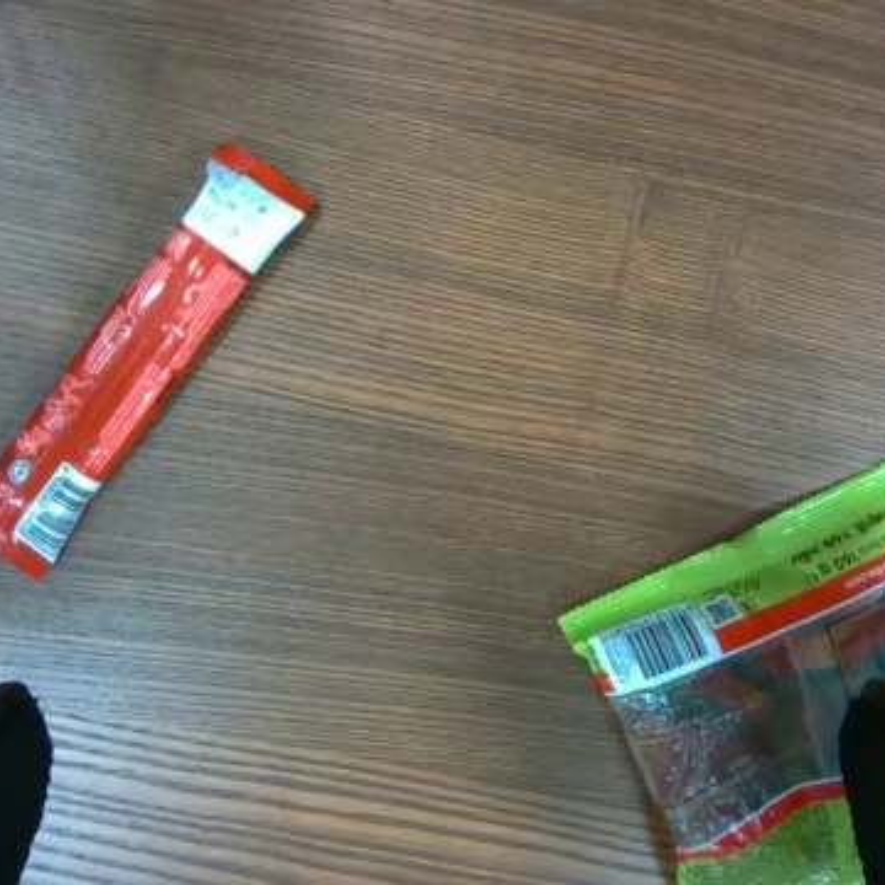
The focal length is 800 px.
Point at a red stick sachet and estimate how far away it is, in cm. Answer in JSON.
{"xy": [129, 357], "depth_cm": 24.7}
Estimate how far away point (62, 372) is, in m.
0.257
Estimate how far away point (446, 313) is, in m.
0.268
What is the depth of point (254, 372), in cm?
26.3
